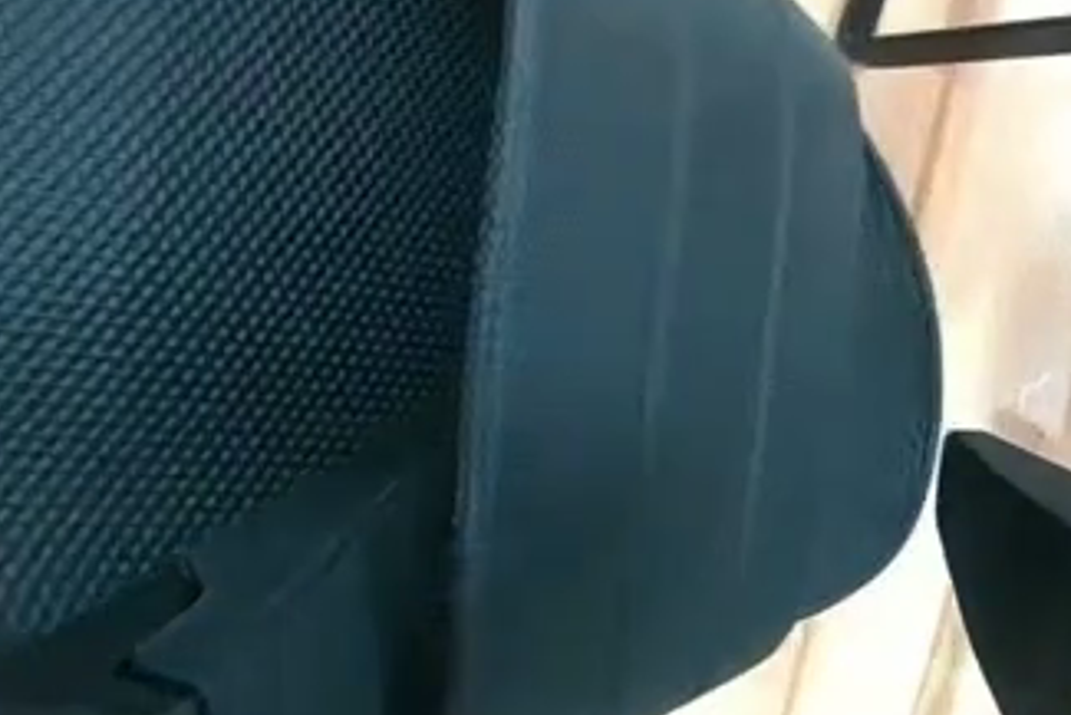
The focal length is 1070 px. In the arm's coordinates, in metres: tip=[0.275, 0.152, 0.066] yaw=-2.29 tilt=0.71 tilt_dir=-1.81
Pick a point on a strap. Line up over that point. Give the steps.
Strap: pixel (683, 278)
Where the gripper would land: (662, 466)
Offset right in the picture ≈ 0.004 m
Offset up in the picture ≈ 0.020 m
Picture right, in the arm's axes = (cos(yaw), sin(yaw)) = (cos(-2.29), sin(-2.29)) = (-0.659, -0.752)
Picture up, in the arm's axes = (-sin(yaw), cos(yaw)) = (0.752, -0.659)
Move = offset right × picture right + offset up × picture up = 0.004 × (-0.659, -0.752) + 0.020 × (0.752, -0.659) = (0.012, -0.016) m
Target = tip + move = (0.275, 0.152) + (0.012, -0.016) = (0.287, 0.136) m
Distance to move = √(0.012² + (-0.016)²) = 0.02000 m
Lined up already (within 0.02 m)? 0.02000 ≥ 0.02, so no
